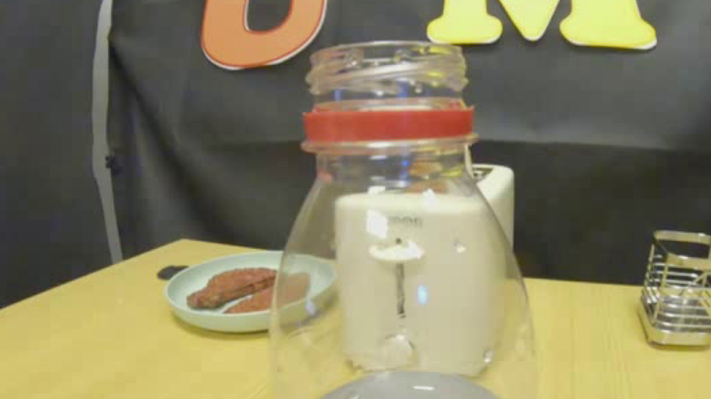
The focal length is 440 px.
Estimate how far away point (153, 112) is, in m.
0.807
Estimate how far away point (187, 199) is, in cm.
84.1
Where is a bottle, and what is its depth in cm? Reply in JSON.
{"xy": [404, 378], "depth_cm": 8.4}
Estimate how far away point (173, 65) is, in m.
0.776
